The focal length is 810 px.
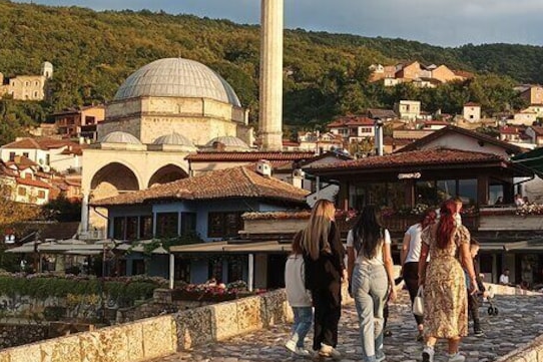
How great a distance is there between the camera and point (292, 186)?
37.1m

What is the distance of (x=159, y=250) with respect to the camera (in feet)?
104

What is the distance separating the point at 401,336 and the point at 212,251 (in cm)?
1897

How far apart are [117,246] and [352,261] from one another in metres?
26.3

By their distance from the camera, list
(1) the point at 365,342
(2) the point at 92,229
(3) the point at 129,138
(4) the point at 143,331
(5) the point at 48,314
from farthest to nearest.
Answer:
1. (3) the point at 129,138
2. (2) the point at 92,229
3. (5) the point at 48,314
4. (4) the point at 143,331
5. (1) the point at 365,342

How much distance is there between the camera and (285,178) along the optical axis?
39547 mm

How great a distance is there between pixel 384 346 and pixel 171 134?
4579 cm

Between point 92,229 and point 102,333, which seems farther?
point 92,229

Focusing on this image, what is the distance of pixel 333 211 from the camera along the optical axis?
751 centimetres

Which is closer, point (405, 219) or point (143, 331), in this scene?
point (143, 331)

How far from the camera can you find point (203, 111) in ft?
186

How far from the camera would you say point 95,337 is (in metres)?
8.00

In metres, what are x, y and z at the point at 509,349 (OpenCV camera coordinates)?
(2.45, 1.73, 8.21)

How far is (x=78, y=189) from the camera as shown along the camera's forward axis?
225 feet

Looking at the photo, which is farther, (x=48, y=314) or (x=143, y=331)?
(x=48, y=314)

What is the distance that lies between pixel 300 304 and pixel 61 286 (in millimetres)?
24353

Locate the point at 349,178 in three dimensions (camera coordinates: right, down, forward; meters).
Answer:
(2.66, -0.07, 27.64)

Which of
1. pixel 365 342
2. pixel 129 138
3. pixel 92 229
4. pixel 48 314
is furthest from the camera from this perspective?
pixel 129 138

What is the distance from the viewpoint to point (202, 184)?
34431mm

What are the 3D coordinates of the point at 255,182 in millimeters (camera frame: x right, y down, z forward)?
(-629, 42, 33070)

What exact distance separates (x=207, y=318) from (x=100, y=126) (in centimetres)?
5198

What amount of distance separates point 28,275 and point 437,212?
2839 cm

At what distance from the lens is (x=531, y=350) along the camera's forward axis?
226 inches
